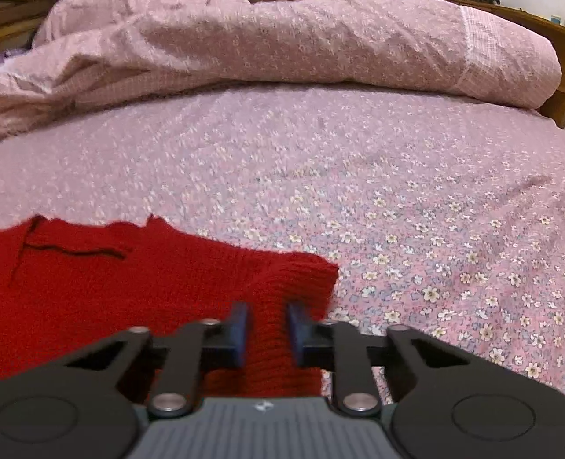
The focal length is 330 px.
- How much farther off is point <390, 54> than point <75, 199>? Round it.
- 7 inches
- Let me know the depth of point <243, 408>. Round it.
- 2 inches
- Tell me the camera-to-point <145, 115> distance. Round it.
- 19 inches
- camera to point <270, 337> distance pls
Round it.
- 5 inches
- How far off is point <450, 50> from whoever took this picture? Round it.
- 19 inches
